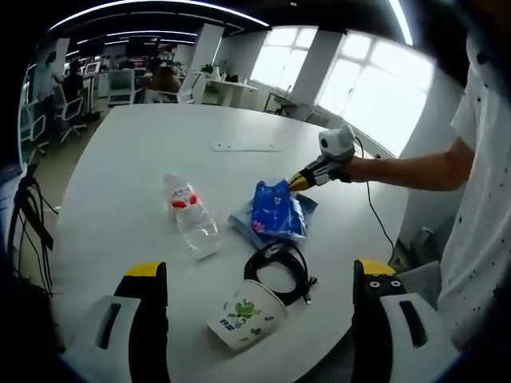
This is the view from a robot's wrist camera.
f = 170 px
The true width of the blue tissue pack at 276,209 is 10.6 cm.
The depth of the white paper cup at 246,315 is 14.4 cm.
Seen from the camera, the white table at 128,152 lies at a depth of 36.2 cm.
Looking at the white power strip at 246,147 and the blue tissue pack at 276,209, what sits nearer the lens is the blue tissue pack.
